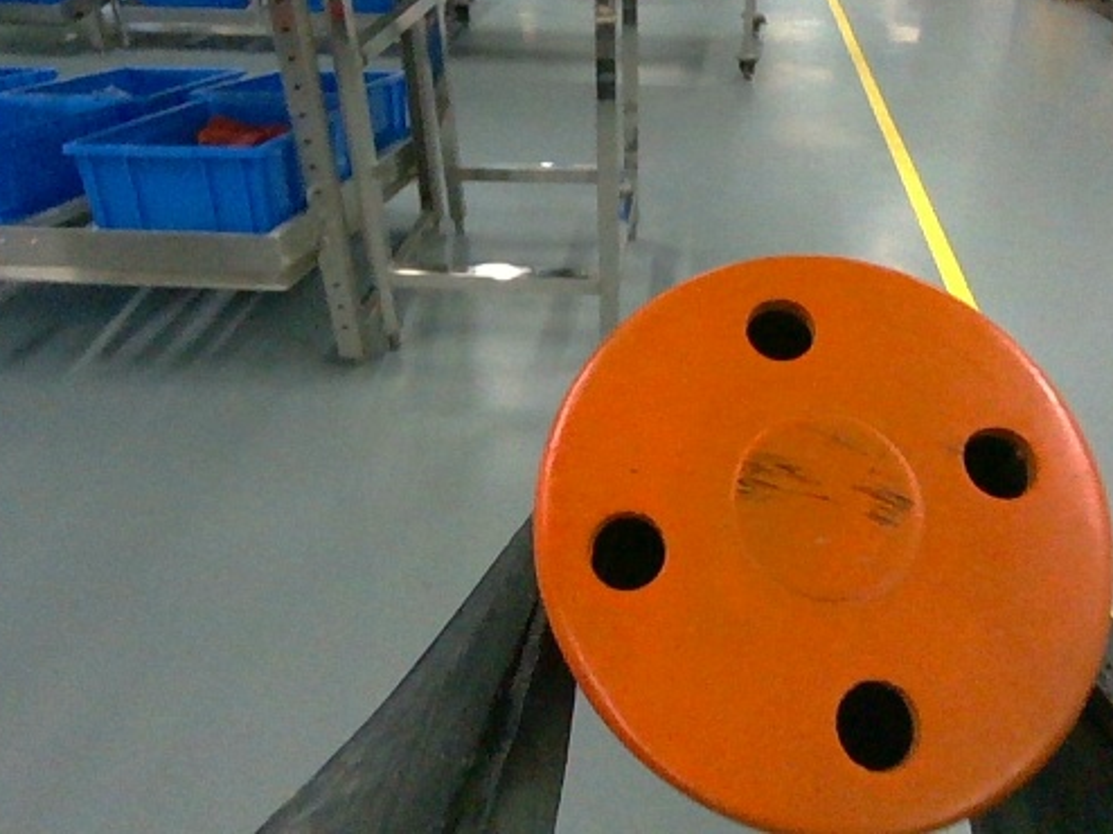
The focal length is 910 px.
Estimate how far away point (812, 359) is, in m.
0.07
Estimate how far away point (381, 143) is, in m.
2.33
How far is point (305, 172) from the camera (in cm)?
166.1
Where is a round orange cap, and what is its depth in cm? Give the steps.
Position in the image: (823, 530)
Edges: (537, 545), (1111, 545)
Apparent size = 1111 - 537 = 574 px
True size ≈ 4.4 cm
Distance from the camera = focal length * true size / apparent size = 910 * 4.4 / 574 = 7.0 cm
